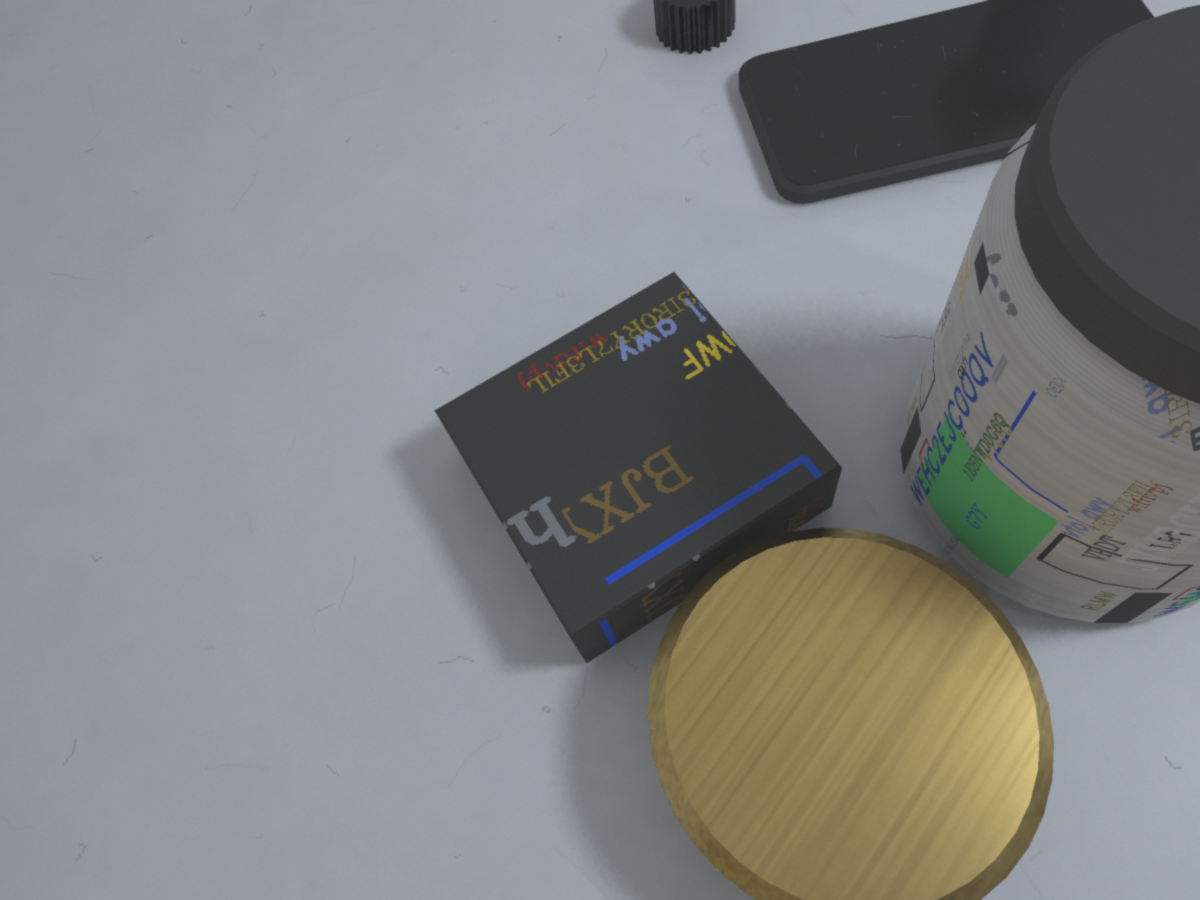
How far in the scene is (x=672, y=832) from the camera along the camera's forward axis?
20.9cm

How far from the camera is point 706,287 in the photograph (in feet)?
0.918

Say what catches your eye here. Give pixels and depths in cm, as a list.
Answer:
- box [637, 460]: 22.5 cm
- can [850, 723]: 18.2 cm

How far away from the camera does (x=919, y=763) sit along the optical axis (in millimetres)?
177

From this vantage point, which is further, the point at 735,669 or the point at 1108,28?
the point at 1108,28

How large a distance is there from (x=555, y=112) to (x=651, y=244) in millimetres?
75

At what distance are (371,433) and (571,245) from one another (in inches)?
3.66

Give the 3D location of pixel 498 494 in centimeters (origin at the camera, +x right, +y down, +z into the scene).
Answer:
(-2.7, 1.2, 22.6)

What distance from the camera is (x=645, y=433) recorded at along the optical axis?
22.8 cm

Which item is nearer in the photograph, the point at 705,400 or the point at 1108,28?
the point at 705,400

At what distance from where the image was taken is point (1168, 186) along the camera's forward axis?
0.138 metres

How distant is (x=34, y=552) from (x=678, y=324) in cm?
21.1

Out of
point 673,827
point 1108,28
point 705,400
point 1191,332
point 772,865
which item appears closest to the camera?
point 1191,332

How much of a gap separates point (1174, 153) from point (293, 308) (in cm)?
25.5

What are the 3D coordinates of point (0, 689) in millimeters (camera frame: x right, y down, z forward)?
(-174, 69, 250)

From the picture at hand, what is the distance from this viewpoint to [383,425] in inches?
10.73

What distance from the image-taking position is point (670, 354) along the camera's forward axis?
0.238 m

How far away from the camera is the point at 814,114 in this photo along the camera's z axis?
296mm
